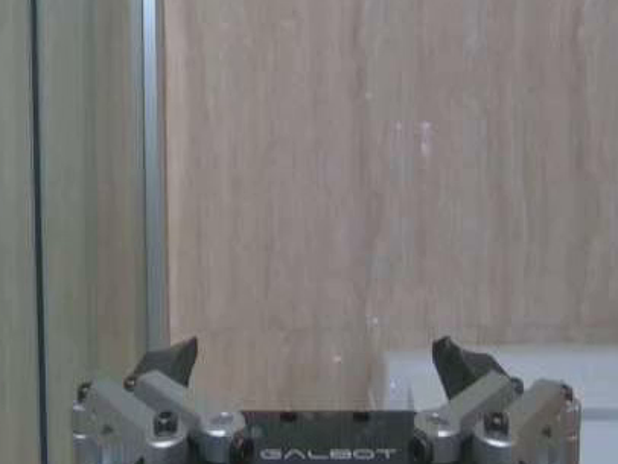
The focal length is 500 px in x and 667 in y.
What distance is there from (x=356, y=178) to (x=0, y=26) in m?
0.570

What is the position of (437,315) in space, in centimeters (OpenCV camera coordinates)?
(22.2, 10.9, 88.2)

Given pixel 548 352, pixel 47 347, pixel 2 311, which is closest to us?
pixel 2 311

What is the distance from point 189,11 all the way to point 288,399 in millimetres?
552

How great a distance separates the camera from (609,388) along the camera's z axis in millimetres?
673

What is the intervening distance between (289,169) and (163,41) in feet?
0.953

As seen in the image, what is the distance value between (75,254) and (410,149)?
22.00 inches

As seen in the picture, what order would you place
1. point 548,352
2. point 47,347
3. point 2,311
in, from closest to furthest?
point 2,311 → point 47,347 → point 548,352

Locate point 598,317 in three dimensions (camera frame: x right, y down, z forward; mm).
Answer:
(505, 111, 883)

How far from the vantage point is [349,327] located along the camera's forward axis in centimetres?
87.8

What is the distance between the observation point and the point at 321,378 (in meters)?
0.875

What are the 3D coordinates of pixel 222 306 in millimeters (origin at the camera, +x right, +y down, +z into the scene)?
(-156, 98, 877)

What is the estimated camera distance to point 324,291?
34.57 inches

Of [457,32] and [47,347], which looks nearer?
[47,347]

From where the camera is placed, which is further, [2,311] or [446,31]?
[446,31]

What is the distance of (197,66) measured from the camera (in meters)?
0.885

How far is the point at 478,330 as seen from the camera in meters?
0.883

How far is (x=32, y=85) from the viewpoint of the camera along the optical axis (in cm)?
50.1

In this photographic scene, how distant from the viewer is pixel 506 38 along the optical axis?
2.897 ft

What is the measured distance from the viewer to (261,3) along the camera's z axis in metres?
0.882

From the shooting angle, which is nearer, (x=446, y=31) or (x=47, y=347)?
(x=47, y=347)

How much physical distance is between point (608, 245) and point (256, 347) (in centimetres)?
63.5

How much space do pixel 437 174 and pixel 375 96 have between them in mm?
152
